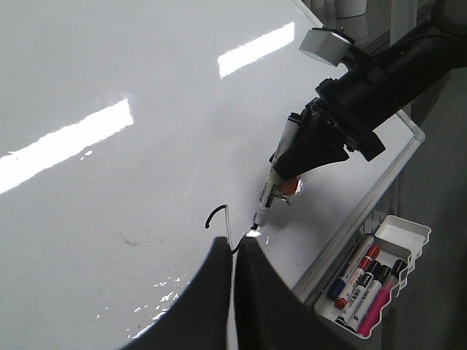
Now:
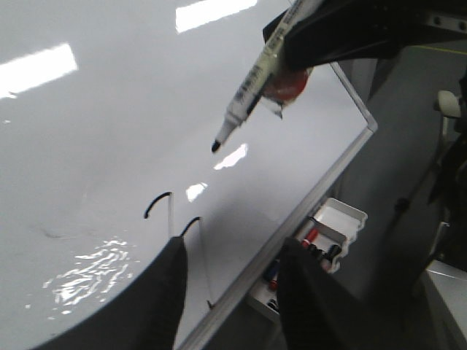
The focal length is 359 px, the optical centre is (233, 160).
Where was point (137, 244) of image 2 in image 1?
[201, 250]
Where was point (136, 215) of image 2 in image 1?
[198, 225]
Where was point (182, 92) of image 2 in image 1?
[229, 120]
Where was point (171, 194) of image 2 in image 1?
[226, 206]
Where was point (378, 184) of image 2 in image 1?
[449, 208]
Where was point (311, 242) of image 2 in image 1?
[374, 258]
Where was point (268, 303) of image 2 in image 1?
[337, 320]
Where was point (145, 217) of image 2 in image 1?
[206, 227]
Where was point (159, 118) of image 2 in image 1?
[211, 143]
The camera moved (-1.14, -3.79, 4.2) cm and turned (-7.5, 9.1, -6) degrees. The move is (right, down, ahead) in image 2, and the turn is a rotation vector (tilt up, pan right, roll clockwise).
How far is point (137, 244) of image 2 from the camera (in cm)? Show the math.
Match in image 1: (201, 250)
Lens distortion: small
Without the rotation = (201, 250) rotated by (7.5, -9.1, 6) degrees = (137, 196)
Shift in y = 196 - 244 = -48 px
Pixels from centre = 196 - 160 = 36 px
Depth = (focal length * move down - pixels from centre * move ahead) / shift = (359 * (-3.79) - 36 * 4.2) / (-48) = (-1360.61 - 151.2) / (-48) = -1511.81 / (-48) = 31.5 cm
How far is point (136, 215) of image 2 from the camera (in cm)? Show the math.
Match in image 1: (198, 225)
Lens distortion: small
Without the rotation = (198, 225) rotated by (7.5, -9.1, 6) degrees = (136, 171)
Shift in y = 171 - 215 = -44 px
Pixels from centre = 171 - 160 = 11 px
Depth = (focal length * move down - pixels from centre * move ahead) / shift = (359 * (-3.79) - 11 * 4.2) / (-44) = (-1360.61 - 46.2) / (-44) = -1406.81 / (-44) = 32.0 cm
